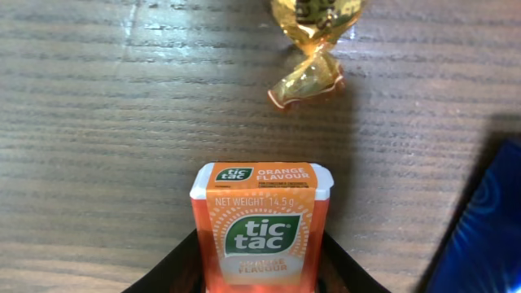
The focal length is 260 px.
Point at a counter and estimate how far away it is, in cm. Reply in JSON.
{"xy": [97, 122], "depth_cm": 7.8}
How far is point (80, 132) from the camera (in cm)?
7.9
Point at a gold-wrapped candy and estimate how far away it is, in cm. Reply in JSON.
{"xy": [313, 49], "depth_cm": 7.0}
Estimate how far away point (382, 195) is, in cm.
8.9
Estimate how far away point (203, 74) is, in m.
0.074
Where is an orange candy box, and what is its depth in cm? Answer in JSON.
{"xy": [260, 213], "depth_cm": 7.5}
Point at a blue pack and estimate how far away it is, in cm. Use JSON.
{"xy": [480, 232], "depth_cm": 8.6}
